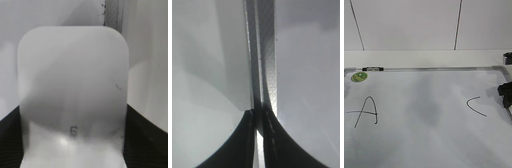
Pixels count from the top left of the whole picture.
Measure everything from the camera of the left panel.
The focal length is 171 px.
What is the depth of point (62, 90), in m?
0.097
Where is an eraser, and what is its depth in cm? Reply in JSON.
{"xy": [73, 80], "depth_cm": 9.6}
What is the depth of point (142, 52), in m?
0.148
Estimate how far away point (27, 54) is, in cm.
9.5
